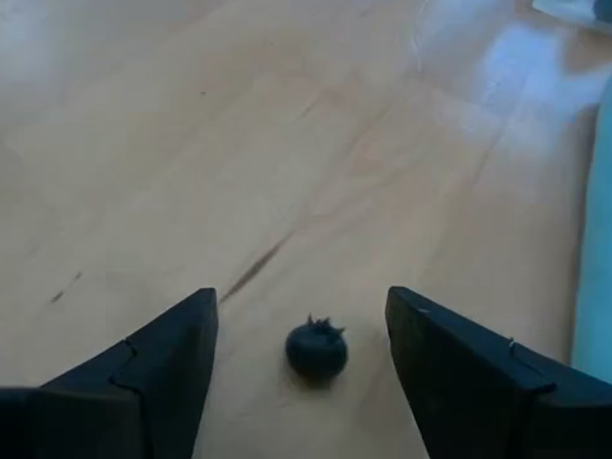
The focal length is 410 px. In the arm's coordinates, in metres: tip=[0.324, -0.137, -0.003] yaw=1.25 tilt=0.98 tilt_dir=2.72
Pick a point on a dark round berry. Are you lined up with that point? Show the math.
Dark round berry: pixel (316, 348)
Spot straight below the gripper: (275, 335)
Error right in the image ~ 0.010 m
Error up in the image ~ -0.007 m
Image right, in the arm's axes = (cos(yaw), sin(yaw)) = (cos(1.25), sin(1.25)) = (0.315, 0.949)
Image up, in the arm's axes = (-sin(yaw), cos(yaw)) = (-0.949, 0.315)
Move = error right * image right + error up * image up = 0.010 * (0.315, 0.949) + (-0.007) * (-0.949, 0.315) = (0.010, 0.007) m
New position = tip + move = (0.324, -0.137) + (0.010, 0.007) = (0.334, -0.130) m
Length of the move = sqrt(0.010**2 + 0.007**2) = 0.012 m
Lined up (within 0.02 m)? 0.012 < 0.02, so yes
